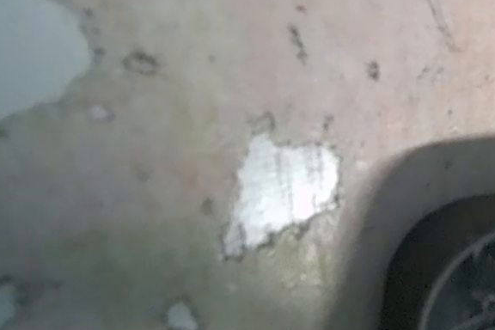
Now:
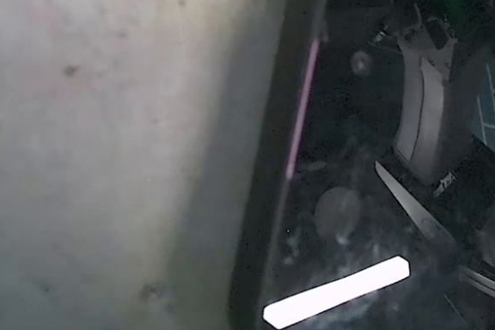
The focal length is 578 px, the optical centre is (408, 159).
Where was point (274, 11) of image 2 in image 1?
out of view
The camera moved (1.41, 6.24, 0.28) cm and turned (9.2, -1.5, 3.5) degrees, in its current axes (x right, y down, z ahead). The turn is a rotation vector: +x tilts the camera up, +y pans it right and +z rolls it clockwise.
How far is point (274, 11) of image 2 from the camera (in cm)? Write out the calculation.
In image 1: out of view, so can't triangulate
Estimated depth: about 8.0 cm
